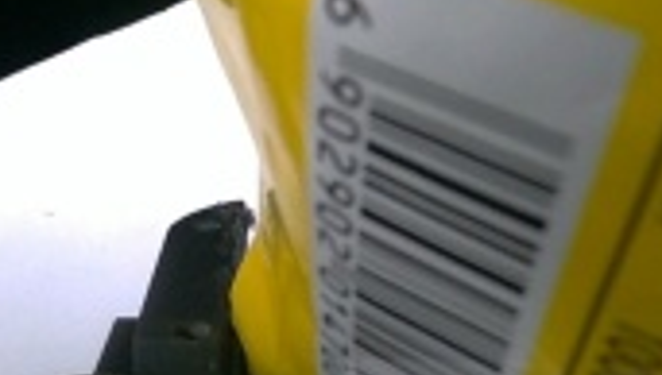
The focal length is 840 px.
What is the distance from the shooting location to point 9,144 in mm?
351

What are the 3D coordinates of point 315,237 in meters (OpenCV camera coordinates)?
(-0.001, 0.004, 0.071)

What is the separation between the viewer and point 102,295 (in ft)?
0.909

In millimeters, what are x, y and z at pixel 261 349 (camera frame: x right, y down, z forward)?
(-7, 16, 82)

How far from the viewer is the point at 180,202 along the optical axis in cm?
30.6

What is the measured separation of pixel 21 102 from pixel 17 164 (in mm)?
45

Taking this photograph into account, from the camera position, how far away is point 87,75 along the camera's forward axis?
0.380 metres

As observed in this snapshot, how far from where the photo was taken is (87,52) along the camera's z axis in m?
0.395

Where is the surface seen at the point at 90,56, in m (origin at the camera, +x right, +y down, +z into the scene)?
(-0.113, -0.061, 0.392)

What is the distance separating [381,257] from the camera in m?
0.067

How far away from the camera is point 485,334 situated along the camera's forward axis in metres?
0.066

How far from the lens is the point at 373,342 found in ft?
0.249

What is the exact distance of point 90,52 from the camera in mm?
394
